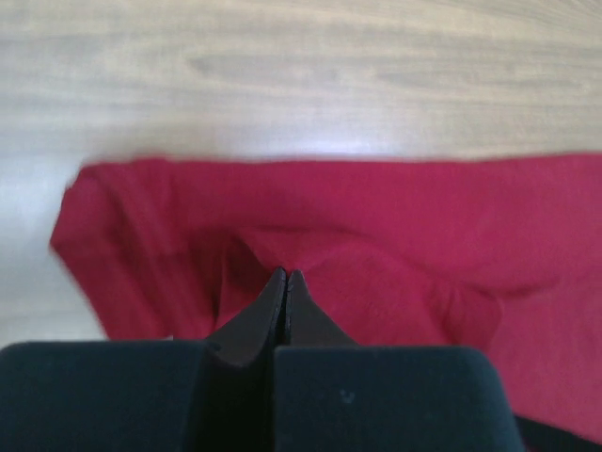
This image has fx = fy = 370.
**pixel (569, 296) vs pixel (401, 35), which is further away**
pixel (569, 296)

**Give me the depth of pixel (263, 293). Give it in meters.**
0.11 meters

**Report the depth value at pixel (482, 200). Give it in meters.**
0.27 meters

**Any idea how far pixel (401, 35) is from pixel (569, 296), in meters?**
0.27 meters

**What's the as-the-crow-flies distance from pixel (357, 248) to pixel (358, 52), in meters?**
0.12 meters

